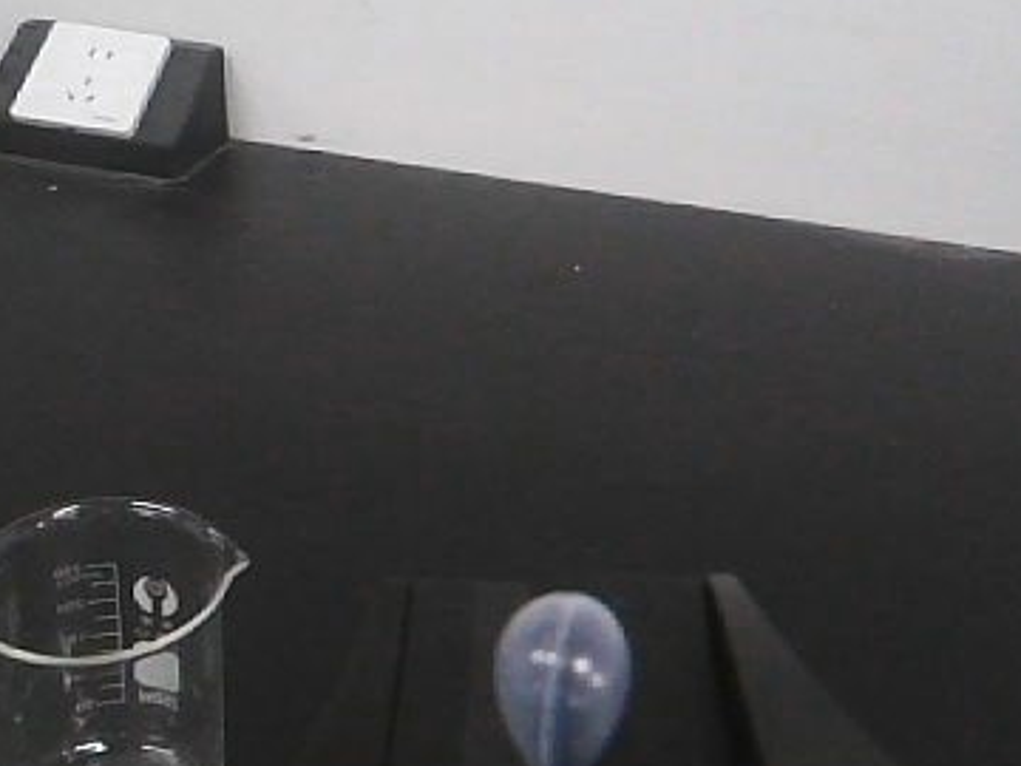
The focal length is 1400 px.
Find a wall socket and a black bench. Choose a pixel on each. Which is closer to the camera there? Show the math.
Wall socket: at (106, 92), depth ~ 93.9 cm
Black bench: at (923, 472), depth ~ 67.9 cm
Depths: 67.9 < 93.9
Answer: black bench
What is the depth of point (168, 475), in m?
0.628
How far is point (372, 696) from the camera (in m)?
0.103
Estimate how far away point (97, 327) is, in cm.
74.3
